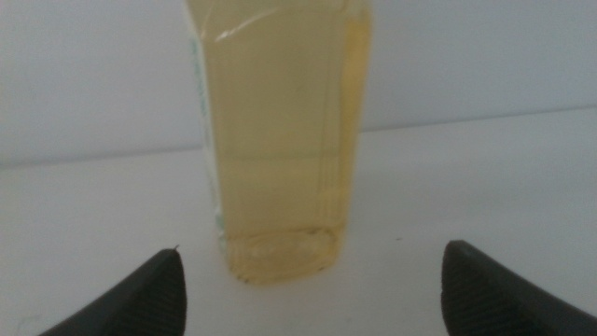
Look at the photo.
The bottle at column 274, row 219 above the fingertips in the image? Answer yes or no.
Yes.
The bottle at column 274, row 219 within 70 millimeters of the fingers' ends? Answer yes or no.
No.
